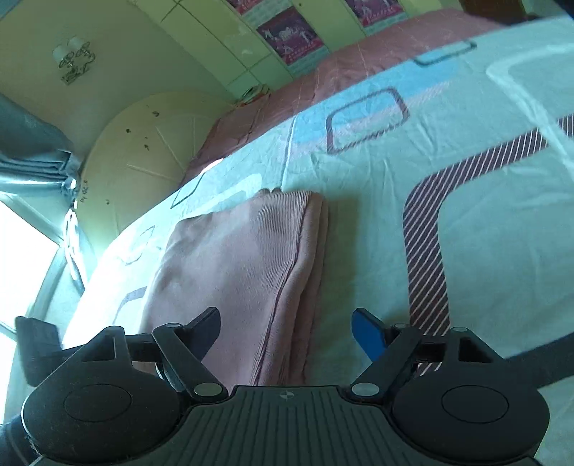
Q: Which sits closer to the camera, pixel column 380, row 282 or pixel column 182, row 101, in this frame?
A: pixel column 380, row 282
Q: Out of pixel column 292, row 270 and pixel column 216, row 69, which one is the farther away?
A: pixel column 216, row 69
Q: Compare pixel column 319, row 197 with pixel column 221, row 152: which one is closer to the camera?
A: pixel column 319, row 197
